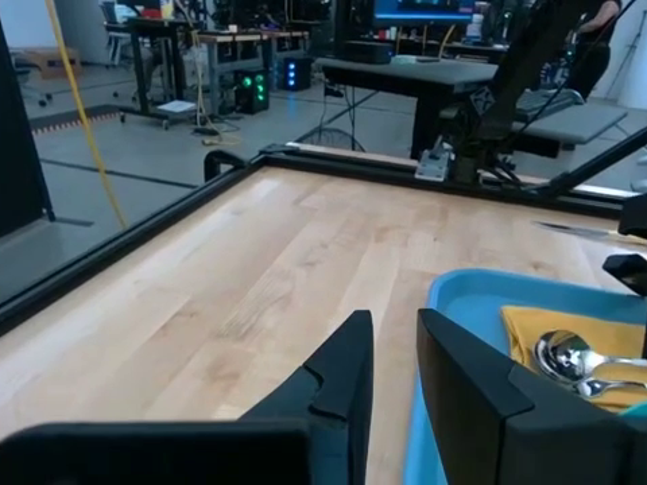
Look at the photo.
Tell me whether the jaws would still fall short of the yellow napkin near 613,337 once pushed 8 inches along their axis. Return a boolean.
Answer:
True
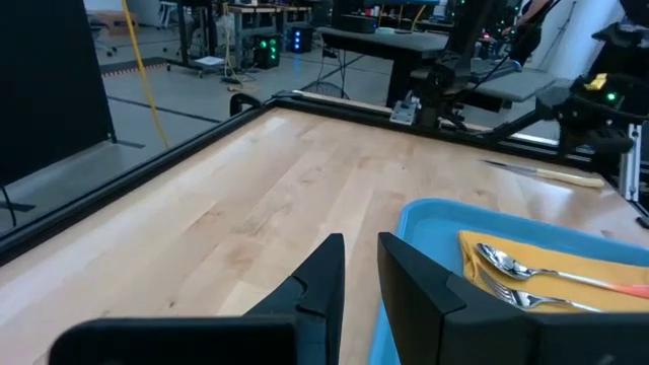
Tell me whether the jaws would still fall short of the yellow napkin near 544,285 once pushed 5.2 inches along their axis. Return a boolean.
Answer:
True
